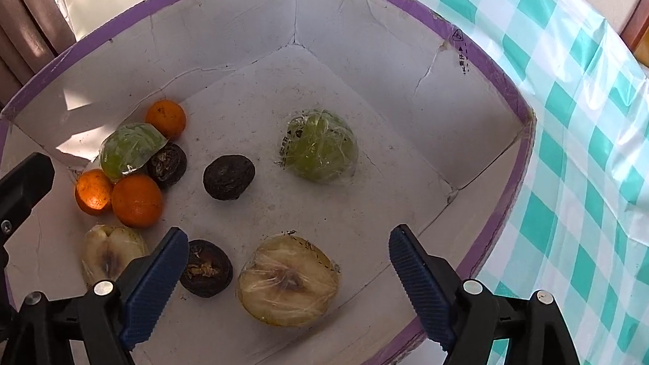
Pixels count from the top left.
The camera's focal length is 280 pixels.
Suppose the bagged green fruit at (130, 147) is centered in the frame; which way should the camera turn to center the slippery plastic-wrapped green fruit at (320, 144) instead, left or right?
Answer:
Right.
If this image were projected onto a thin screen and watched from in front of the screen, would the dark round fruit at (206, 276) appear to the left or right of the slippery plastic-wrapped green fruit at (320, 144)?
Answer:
Left.
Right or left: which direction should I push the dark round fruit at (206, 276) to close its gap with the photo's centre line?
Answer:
Right.
